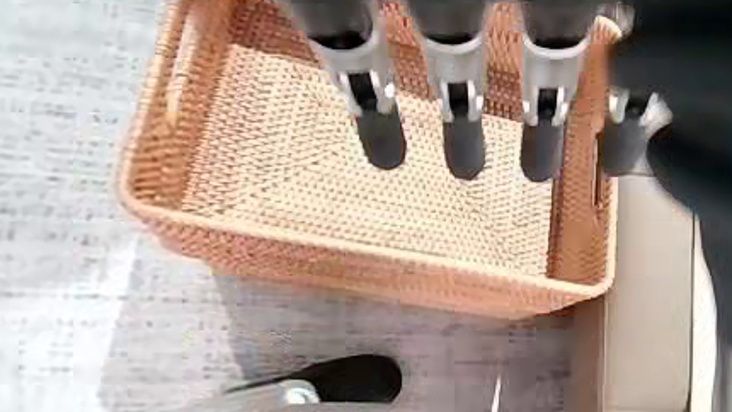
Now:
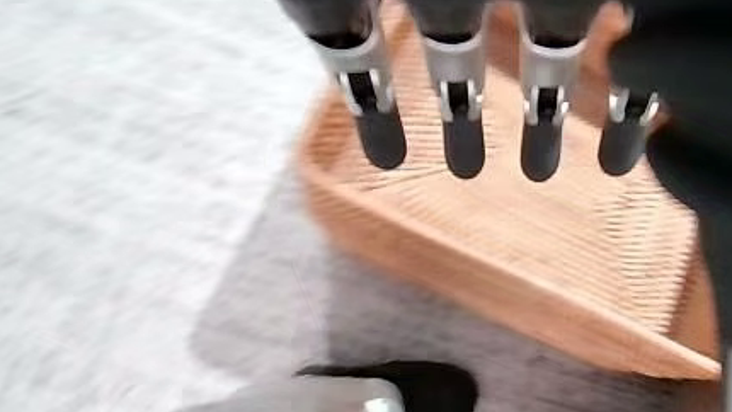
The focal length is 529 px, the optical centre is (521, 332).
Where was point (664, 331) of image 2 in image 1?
[543, 271]
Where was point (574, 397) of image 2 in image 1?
[494, 353]
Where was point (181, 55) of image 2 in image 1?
[8, 120]
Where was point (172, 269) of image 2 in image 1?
[63, 335]
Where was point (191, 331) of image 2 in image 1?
[99, 387]
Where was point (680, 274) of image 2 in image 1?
[551, 216]
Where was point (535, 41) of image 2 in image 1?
on the gripper
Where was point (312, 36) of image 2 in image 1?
on the gripper
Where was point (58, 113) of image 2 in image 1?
out of view
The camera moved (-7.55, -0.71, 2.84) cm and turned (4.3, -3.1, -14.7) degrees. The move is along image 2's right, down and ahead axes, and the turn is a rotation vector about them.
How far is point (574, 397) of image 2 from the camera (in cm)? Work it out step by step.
Same point in image 1: (494, 353)
Lens distortion: small
Without the rotation = (494, 353) rotated by (-4.3, 3.1, 14.7) degrees = (513, 389)
Disparity in x = 513 - 574 = -61 px
Pixels from centre = 513 - 521 = -8 px
Depth = (focal length * move right - pixels from centre * move ahead) / disparity = (529 * (-7.55) - (-8) * 2.84) / (-61) = (-3993.95 - (-22.72)) / (-61) = -3971.23 / (-61) = 65.1 cm
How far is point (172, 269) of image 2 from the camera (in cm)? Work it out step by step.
Same point in image 1: (63, 335)
Lens distortion: small
Without the rotation = (63, 335) rotated by (-4.3, 3.1, 14.7) degrees = (121, 266)
Disparity in x = 121 - 172 = -51 px
Pixels from centre = 121 - 521 = -400 px
Depth = (focal length * move right - pixels from centre * move ahead) / disparity = (529 * (-7.55) - (-400) * 2.84) / (-51) = (-3993.95 - (-1136)) / (-51) = -2857.95 / (-51) = 56.0 cm
